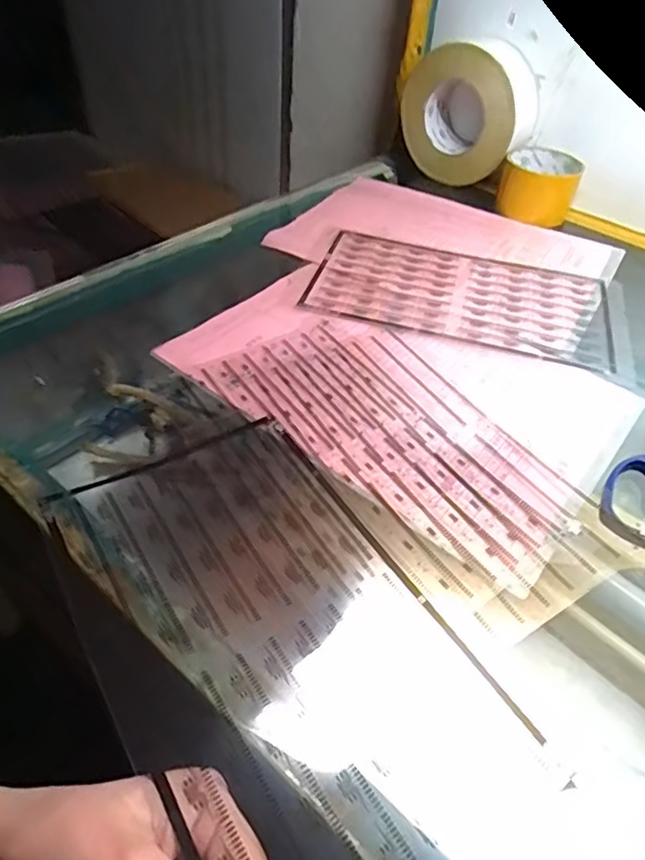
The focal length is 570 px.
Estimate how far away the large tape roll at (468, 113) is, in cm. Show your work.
Edges: (461, 40), (461, 187)
Actual size ≈ 16.7 cm
Apparent size = 187 − 40 = 147 px
Distance = focal length × actual size ÷ apparent size = 570 × 16.7 ÷ 147 = 64.8 cm
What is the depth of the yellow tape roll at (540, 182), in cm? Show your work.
Edges: (551, 148), (526, 223)
Actual size ≈ 8.7 cm
Apparent size = √((551 − 526)² + (223 − 148)²) = 79 px
Distance = focal length × actual size ÷ apparent size = 570 × 8.7 ÷ 79 = 62.8 cm
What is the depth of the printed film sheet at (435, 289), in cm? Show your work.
Edges: (320, 268), (591, 324)
Actual size ≈ 24.7 cm
Apparent size = √((591 − 320)² + (324 − 268)²) = 277 px
Distance = focal length × actual size ÷ apparent size = 570 × 24.7 ÷ 277 = 50.8 cm
